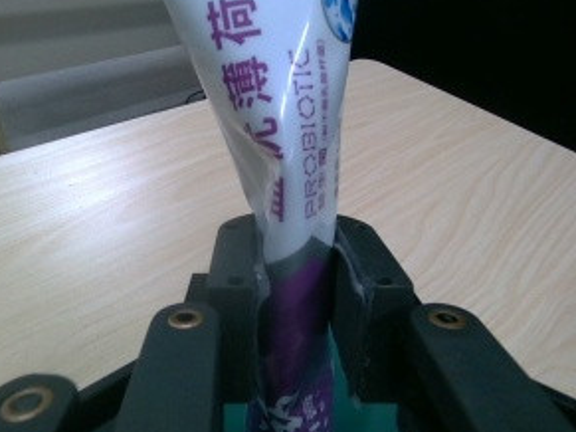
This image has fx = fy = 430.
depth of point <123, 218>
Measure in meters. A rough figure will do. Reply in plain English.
The camera is 0.27 m from point <123, 218>.

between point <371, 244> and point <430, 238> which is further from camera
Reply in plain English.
That's point <430, 238>.

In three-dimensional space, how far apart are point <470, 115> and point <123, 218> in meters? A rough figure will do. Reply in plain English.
I get 0.38 m.

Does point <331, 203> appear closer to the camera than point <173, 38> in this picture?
Yes.

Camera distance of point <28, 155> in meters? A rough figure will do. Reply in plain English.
0.31 m or so.

